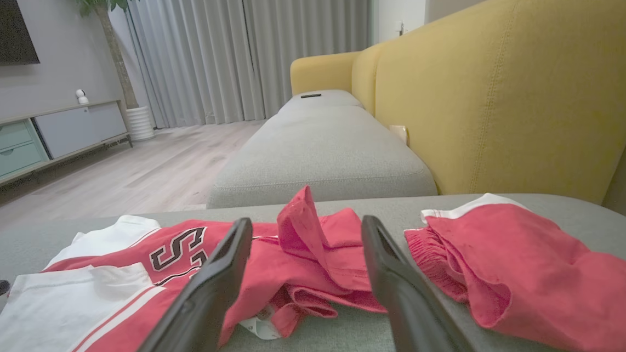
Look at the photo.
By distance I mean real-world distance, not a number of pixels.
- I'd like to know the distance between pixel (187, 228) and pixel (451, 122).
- 56.9 cm or so.
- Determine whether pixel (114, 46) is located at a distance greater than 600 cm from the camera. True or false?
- False
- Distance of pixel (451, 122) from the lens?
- The depth is 60.6 cm.
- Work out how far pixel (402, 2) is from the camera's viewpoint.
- Roughly 207.6 cm.
